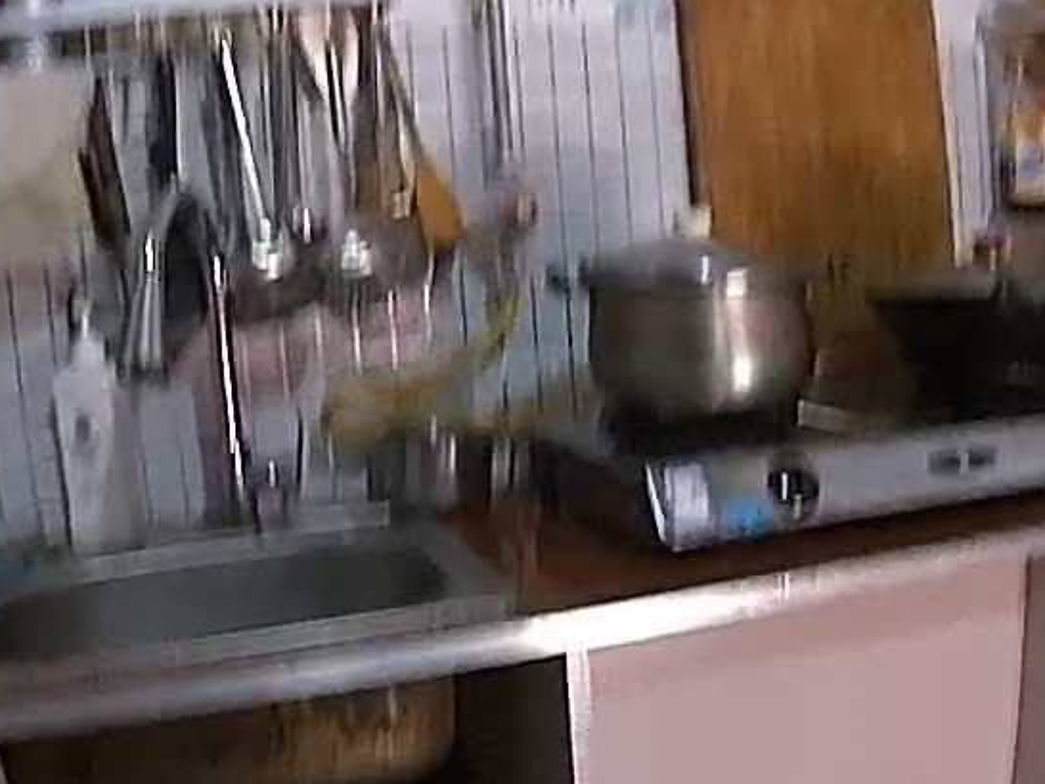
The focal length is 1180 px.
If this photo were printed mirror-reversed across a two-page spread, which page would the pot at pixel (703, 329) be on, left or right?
left
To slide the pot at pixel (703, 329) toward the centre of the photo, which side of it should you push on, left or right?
right
